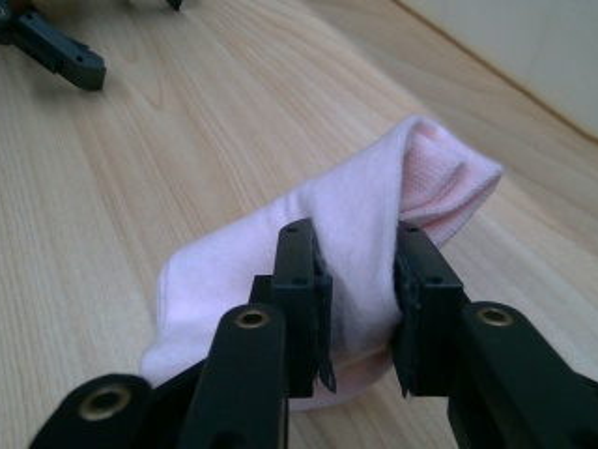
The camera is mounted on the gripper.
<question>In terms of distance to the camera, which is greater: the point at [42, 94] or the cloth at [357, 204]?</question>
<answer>The point at [42, 94] is the farther one.</answer>
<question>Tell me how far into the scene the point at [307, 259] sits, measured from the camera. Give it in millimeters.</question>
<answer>About 79 millimeters from the camera.</answer>
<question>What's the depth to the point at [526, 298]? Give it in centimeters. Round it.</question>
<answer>The point at [526, 298] sits about 13 centimeters away.</answer>
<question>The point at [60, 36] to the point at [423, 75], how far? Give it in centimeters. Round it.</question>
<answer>Estimated: 18 centimeters.</answer>
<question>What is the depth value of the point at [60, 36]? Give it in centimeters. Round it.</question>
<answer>The camera is 21 centimeters from the point at [60, 36].</answer>
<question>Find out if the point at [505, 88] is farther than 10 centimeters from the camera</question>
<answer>yes</answer>
